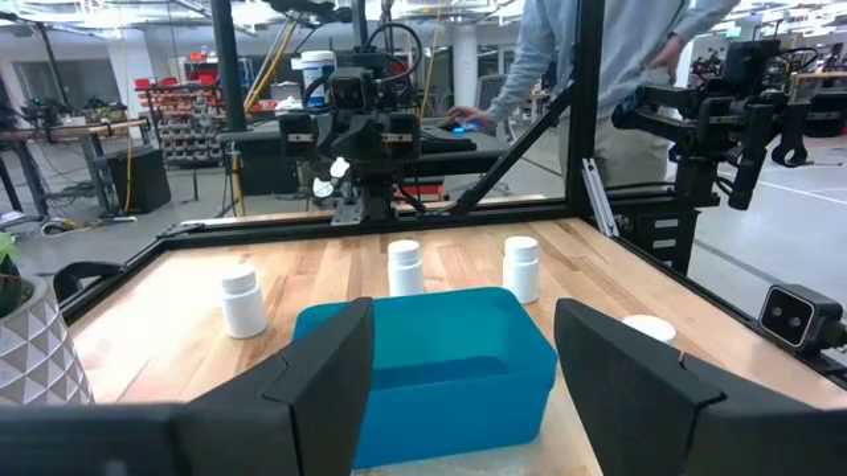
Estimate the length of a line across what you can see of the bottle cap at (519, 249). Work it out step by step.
Real size ≈ 4.6 cm
Opposite edges: (504, 249), (539, 249)
Apparent size = 539 - 504 = 35 px
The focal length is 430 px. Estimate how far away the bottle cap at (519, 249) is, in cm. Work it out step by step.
Depth = focal length · real size / apparent size = 430 · 4.6 / 35 = 56.5 cm
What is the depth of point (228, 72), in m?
1.20
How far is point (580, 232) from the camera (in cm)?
88.2
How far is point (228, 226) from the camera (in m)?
1.03
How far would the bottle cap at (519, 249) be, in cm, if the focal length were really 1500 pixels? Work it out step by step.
Depth = focal length · real size / apparent size = 1500 · 4.6 / 35 = 197.1 cm
